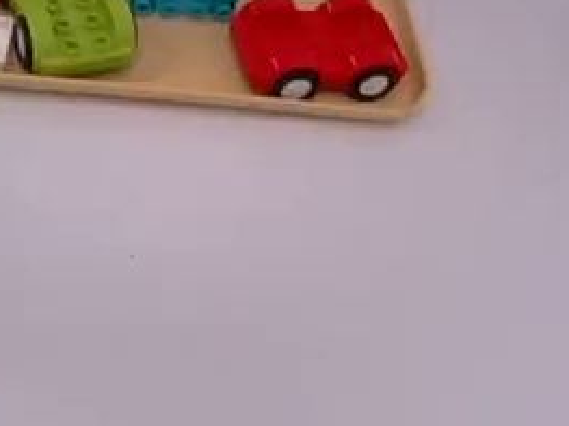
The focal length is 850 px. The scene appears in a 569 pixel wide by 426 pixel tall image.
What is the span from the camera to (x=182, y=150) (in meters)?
0.439

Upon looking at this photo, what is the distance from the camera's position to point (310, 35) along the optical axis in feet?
1.535

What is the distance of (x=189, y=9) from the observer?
0.482 meters

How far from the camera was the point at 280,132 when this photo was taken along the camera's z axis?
0.464m

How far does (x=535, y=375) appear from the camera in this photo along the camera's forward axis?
1.388 ft

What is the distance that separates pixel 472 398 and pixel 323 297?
81 mm

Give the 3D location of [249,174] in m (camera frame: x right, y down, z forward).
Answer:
(-0.019, -0.021, 0.442)

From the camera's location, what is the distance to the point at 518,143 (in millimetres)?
511

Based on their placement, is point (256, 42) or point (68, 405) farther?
point (256, 42)

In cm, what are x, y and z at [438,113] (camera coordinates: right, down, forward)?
(8.8, -5.9, 50.7)

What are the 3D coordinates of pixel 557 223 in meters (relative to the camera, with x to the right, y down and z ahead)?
(0.147, 0.005, 0.484)

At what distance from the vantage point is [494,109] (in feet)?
1.709

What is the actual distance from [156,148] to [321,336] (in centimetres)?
12.7

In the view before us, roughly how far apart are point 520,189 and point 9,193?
27.7cm

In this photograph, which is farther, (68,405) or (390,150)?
(390,150)

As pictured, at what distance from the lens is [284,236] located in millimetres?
427

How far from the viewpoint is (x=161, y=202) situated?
1.367 feet

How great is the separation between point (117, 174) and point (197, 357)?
0.340ft

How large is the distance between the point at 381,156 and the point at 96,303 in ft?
0.599

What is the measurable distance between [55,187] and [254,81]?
0.408 feet
